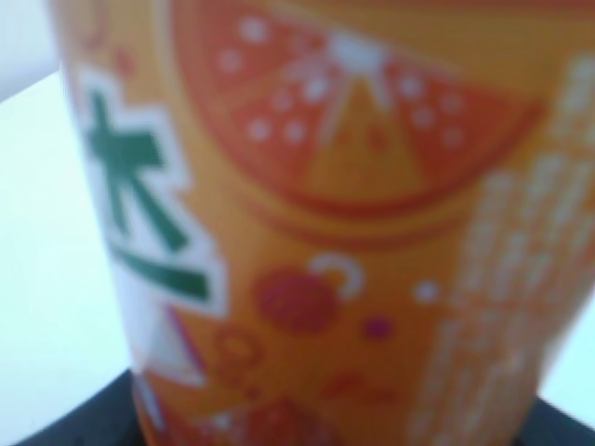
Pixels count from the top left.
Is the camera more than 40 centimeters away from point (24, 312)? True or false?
false
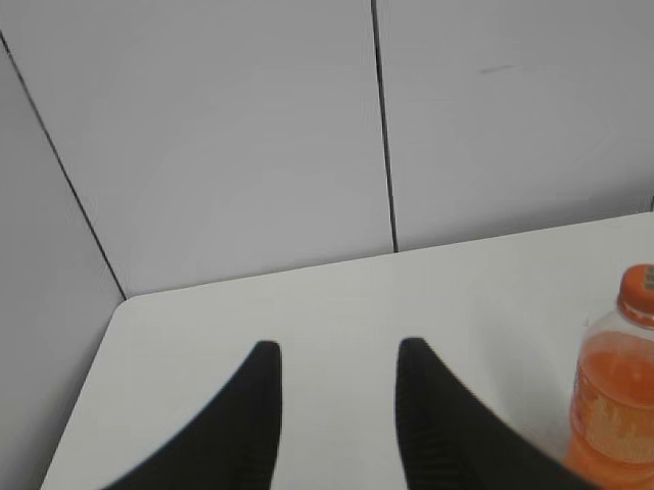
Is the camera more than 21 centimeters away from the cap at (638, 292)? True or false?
true
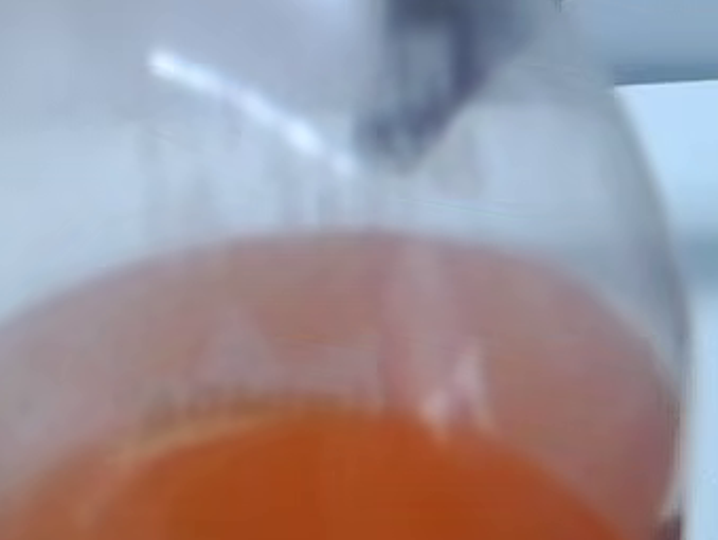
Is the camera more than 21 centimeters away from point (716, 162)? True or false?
true
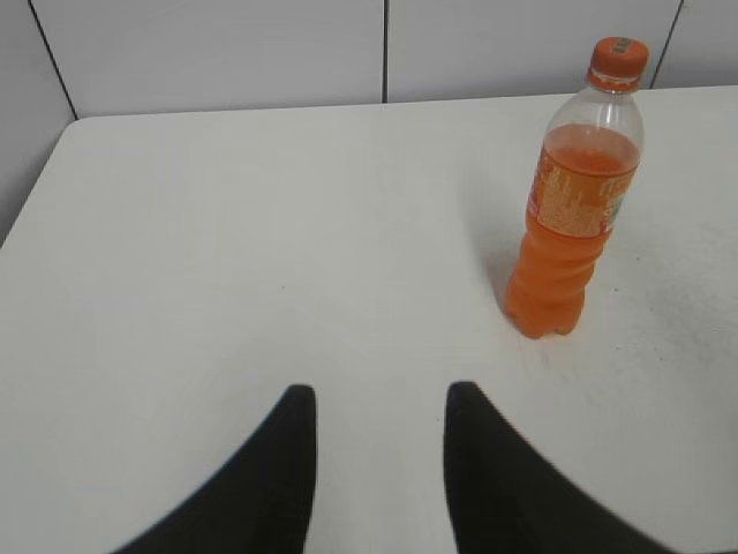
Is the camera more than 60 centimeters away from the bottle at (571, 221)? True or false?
false
